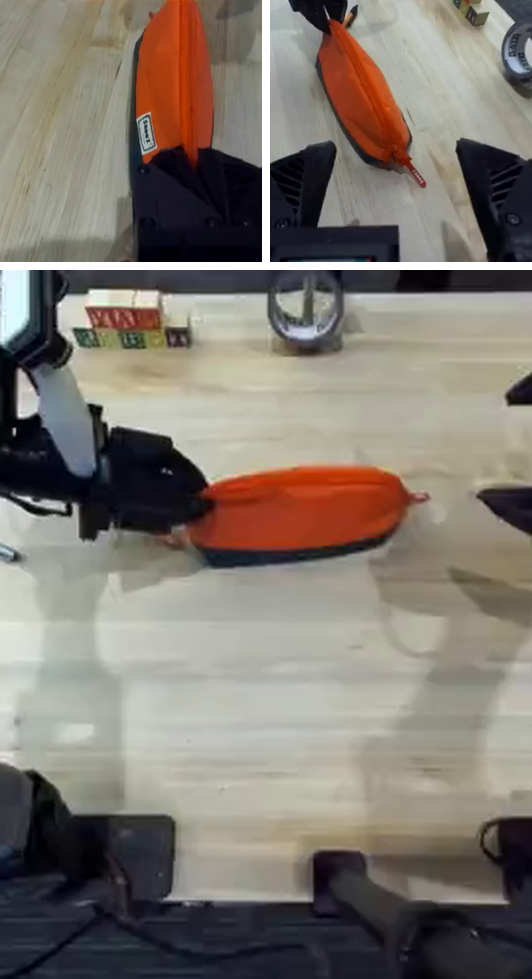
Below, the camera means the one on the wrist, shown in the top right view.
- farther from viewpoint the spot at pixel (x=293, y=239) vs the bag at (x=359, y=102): The bag at (x=359, y=102)
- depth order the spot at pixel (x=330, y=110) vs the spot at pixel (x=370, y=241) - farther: The spot at pixel (x=330, y=110)
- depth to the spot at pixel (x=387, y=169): 36 cm
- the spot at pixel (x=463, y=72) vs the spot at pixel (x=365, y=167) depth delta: 12 cm
